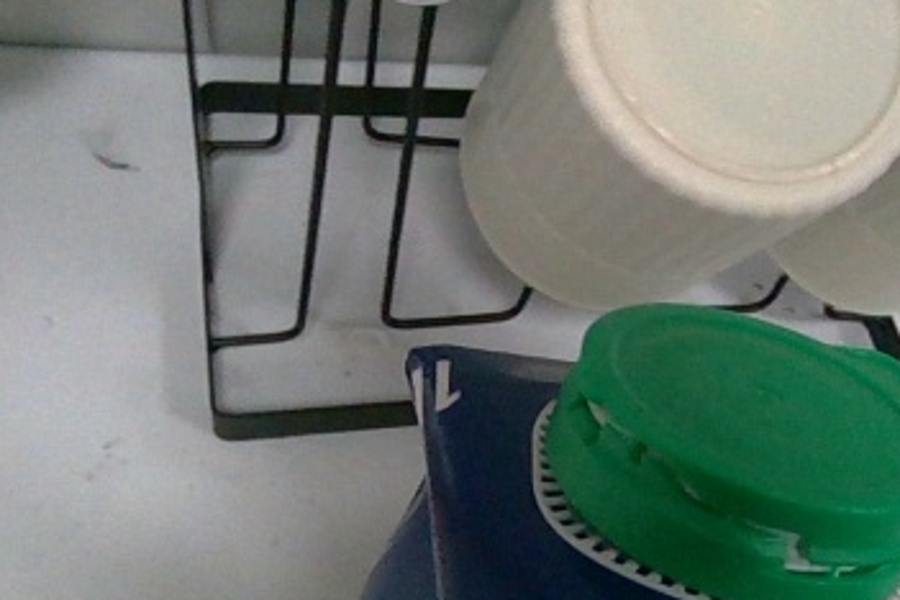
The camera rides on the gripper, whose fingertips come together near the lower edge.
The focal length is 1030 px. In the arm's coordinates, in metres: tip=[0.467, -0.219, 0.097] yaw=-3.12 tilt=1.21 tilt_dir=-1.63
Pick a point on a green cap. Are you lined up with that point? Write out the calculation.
Green cap: at (760, 442)
Where the gripper would land if it went straight down: (630, 582)
Offset right in the image: about -0.001 m
Offset up in the image: about -0.005 m, after correcting for the viewing angle (in raw pixels, the point is above the landing spot)
Image right, in the arm's axes = (cos(yaw), sin(yaw)) = (cos(-3.12), sin(-3.12)) = (-1.000, -0.022)
Image up, in the arm's axes = (-sin(yaw), cos(yaw)) = (0.022, -1.000)
Move = offset right * image right + offset up * image up = -0.001 * (-1.000, -0.022) + (-0.005) * (0.022, -1.000) = (0.001, 0.005) m
Target = tip + move = (0.467, -0.219) + (0.001, 0.005) = (0.468, -0.214) m
Length of the move = sqrt(0.001^2 + 0.005^2) = 0.005 m
Lined up (within 0.02 m)? 0.005 < 0.02, so yes
